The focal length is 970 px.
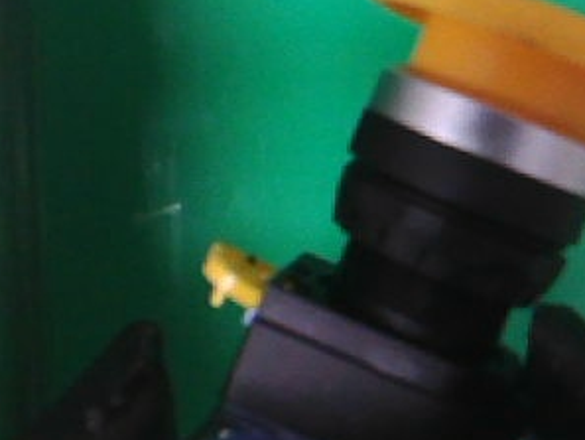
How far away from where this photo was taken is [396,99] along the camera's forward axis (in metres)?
0.108

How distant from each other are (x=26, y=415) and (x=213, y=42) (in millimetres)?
83

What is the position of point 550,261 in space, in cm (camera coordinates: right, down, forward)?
(2.9, 0.5, 10.8)

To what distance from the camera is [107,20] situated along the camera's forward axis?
0.186m

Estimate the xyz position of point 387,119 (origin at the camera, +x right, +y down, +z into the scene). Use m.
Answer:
(0.011, -0.011, 0.109)

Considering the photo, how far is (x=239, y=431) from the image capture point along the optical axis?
109 millimetres

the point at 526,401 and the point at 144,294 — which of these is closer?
the point at 526,401

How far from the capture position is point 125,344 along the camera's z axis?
0.357 ft

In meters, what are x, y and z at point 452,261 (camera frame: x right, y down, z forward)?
(0.017, 0.004, 0.104)

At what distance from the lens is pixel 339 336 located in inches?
4.18

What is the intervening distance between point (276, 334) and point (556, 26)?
0.045 m

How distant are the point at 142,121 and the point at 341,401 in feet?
0.317

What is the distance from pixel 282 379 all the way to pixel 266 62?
96 millimetres

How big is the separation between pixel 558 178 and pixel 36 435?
0.192 feet

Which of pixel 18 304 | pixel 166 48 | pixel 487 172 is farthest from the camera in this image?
pixel 166 48

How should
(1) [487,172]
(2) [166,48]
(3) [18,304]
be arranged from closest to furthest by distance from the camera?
(1) [487,172], (3) [18,304], (2) [166,48]

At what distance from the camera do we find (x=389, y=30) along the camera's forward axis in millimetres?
192

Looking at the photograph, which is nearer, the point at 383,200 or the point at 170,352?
the point at 383,200

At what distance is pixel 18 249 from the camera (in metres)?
0.132

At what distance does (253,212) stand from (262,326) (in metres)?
0.085

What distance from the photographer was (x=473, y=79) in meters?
0.106

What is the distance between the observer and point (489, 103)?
4.08 inches

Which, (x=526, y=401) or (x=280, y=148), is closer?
(x=526, y=401)
